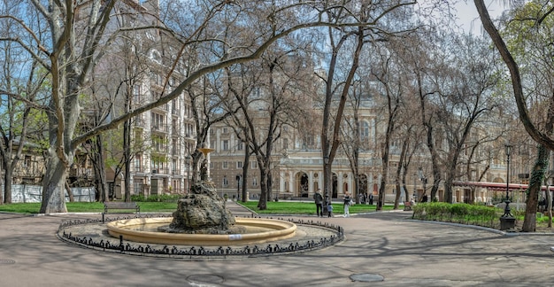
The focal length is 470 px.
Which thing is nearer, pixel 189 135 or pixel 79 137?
pixel 79 137

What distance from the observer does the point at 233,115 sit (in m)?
34.2

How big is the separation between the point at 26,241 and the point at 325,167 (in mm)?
17518

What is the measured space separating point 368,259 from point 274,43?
58.6 ft

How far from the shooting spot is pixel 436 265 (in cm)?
1155

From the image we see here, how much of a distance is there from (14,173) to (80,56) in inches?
1298

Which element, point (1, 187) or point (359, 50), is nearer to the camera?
point (359, 50)

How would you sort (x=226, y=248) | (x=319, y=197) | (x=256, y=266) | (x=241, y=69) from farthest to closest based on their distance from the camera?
(x=241, y=69) → (x=319, y=197) → (x=226, y=248) → (x=256, y=266)

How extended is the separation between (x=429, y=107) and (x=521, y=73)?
25.4 feet

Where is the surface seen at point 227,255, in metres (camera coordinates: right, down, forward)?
(-1.20, 2.75, 11.64)

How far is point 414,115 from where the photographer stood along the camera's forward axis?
3578 centimetres

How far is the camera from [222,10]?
19.2 m

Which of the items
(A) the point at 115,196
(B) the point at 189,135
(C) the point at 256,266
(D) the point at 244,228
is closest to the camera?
(C) the point at 256,266

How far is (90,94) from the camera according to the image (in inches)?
1526

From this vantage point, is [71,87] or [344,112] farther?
[344,112]

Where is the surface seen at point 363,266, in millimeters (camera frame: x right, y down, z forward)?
(2068, 2938, 11375)

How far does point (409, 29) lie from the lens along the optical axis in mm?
19594

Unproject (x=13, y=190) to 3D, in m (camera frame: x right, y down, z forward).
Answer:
(-22.61, 4.07, 40.75)

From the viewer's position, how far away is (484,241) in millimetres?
16062

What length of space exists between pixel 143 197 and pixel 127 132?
8976 mm

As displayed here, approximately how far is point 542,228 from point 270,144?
67.2 ft

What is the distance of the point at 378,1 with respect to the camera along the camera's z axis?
869 inches

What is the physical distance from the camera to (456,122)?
1443 inches
